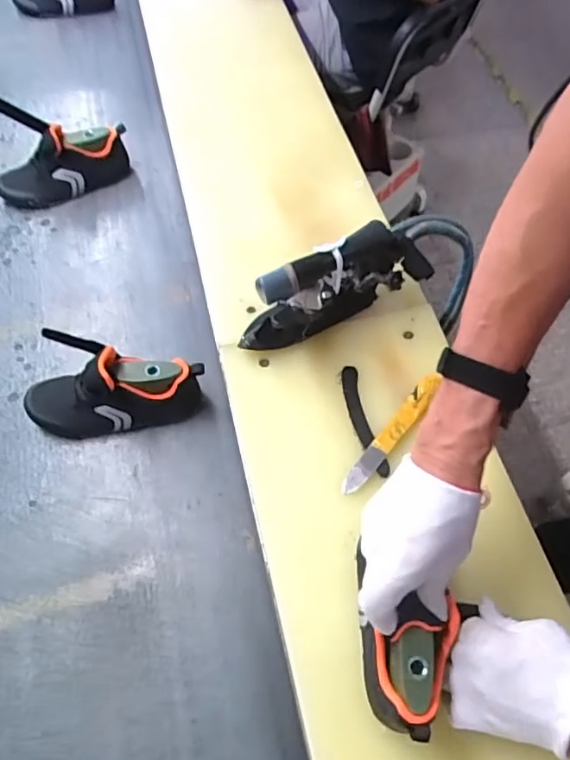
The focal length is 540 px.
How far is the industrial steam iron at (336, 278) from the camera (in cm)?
62.7
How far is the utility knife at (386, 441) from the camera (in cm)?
59.2
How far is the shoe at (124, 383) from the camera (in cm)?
61.3
